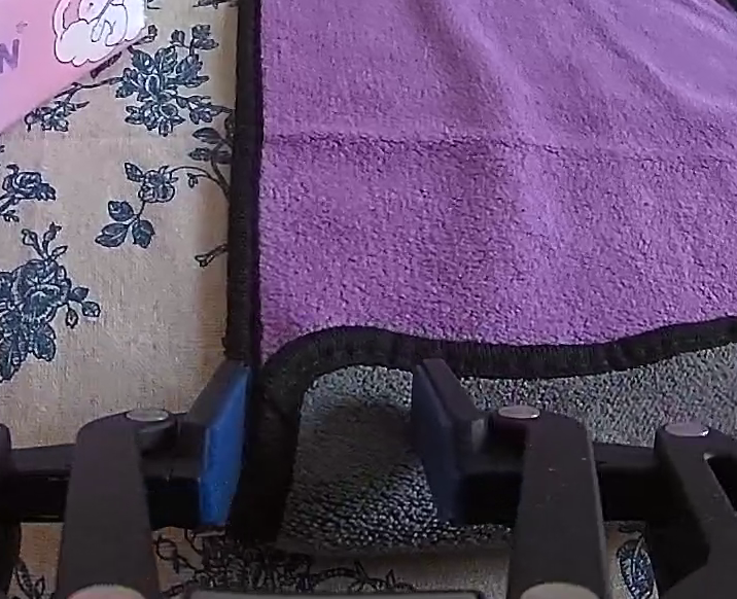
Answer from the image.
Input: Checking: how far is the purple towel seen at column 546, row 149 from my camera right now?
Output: ~25.5 cm
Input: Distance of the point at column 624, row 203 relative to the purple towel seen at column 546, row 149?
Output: ~3.3 cm
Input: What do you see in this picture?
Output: A purple and grey cloth with black edging lies partly folded over on a beige floral surface, with gripper jaws in front of it and a pink item in the top-left corner.
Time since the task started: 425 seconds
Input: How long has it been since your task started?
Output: 425 seconds
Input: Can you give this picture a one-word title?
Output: Towel
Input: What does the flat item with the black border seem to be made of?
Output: Soft, fuzzy fabric
